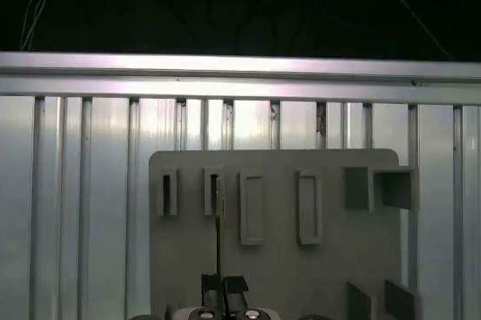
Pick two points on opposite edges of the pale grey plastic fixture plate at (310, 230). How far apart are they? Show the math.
Physical size ≈ 20.5 cm
Edge pixels: (150, 248), (399, 245)
Size in pixels = √((399 - 150)² + (248 - 245)²) = 249 px
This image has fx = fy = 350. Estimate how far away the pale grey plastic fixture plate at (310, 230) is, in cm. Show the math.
Distance = focal length · physical size / size in pixels = 350 · 20.5 / 249 = 28.8 cm
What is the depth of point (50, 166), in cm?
29.0
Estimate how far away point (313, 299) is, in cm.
28.1
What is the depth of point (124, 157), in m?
0.291
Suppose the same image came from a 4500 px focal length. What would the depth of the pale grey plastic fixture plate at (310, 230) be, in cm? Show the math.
Distance = focal length · physical size / size in pixels = 4500 · 20.5 / 249 = 370.5 cm
